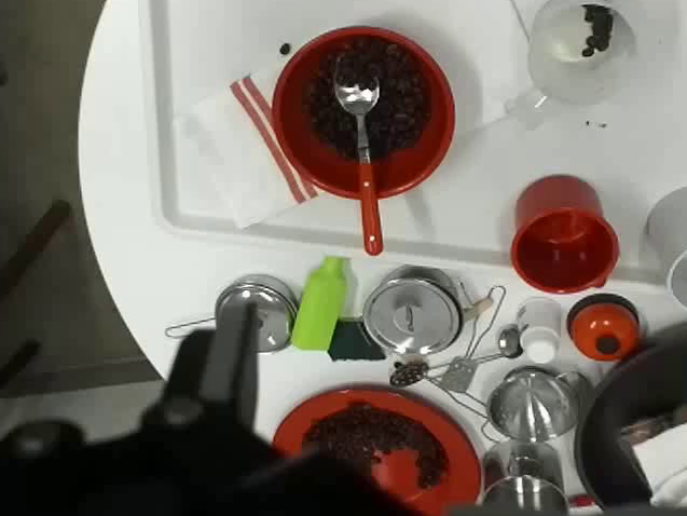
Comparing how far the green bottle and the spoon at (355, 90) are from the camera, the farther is the green bottle.
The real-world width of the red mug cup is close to 9cm.
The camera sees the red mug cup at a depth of 76cm.
